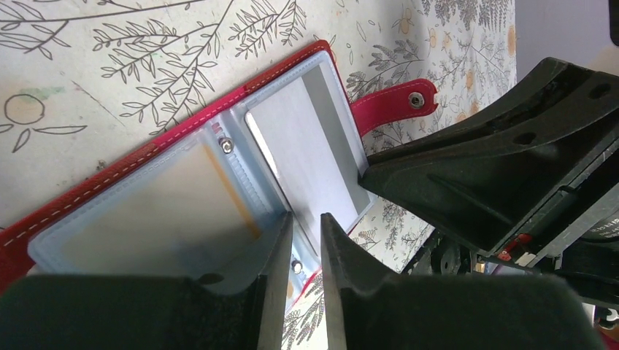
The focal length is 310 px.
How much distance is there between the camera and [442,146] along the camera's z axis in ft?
0.579

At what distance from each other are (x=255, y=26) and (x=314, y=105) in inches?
1.70

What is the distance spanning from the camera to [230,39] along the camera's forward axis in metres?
0.128

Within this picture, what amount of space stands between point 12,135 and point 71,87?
20mm

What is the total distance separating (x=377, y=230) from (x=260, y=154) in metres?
0.117

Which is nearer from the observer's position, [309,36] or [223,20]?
[223,20]

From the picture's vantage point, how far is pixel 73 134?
3.66 inches

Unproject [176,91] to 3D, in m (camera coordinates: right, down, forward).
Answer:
(-0.049, -0.032, 0.114)

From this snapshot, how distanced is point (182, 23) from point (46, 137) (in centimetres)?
5.8

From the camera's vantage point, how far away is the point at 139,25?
4.08 inches

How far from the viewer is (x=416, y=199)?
0.174 meters

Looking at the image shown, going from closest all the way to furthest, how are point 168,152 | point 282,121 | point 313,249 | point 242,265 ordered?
point 242,265, point 168,152, point 282,121, point 313,249

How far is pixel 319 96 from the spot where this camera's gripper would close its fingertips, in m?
0.059

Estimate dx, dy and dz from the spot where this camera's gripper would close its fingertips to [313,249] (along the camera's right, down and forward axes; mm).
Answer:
(3, 19, 14)

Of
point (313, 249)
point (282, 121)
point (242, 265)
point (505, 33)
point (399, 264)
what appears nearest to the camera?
point (242, 265)

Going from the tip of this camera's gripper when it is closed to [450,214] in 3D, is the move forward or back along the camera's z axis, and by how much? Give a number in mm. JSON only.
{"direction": "forward", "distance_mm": 27}

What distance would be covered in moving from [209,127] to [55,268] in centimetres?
6.4

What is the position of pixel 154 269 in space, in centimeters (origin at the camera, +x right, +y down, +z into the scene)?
(-5.4, 3.2, 10.8)

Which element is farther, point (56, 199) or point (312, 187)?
point (312, 187)

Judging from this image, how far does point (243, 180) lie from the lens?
0.131m

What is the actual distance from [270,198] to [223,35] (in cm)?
7.0

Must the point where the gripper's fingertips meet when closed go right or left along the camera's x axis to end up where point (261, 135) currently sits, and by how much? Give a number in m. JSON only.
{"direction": "left", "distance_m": 0.019}

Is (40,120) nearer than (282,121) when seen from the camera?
Yes

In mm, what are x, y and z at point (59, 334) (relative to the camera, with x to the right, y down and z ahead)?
(-24, 15, 30)

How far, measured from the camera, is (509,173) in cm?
15.9

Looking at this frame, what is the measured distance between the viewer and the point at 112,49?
98 millimetres

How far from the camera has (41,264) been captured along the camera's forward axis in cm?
8.7
